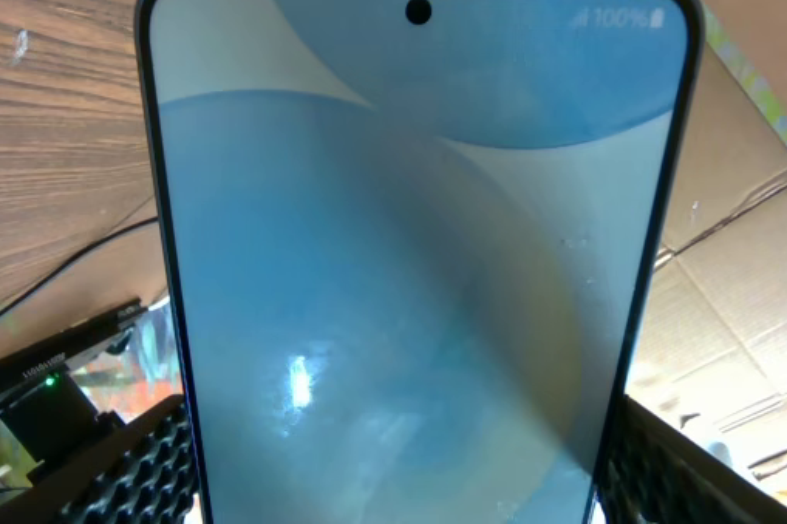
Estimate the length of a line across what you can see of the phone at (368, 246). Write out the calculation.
True size: about 7.7 cm
Opposite edges: (164, 246), (656, 246)
Apparent size = 656 - 164 = 492 px
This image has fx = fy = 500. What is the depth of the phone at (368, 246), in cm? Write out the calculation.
Depth = focal length * true size / apparent size = 500 * 7.7 / 492 = 7.8 cm
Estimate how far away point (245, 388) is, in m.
0.089
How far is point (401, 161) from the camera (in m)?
0.075
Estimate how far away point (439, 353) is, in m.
0.086
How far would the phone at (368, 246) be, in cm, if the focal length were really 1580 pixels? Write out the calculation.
Depth = focal length * true size / apparent size = 1580 * 7.7 / 492 = 24.7 cm
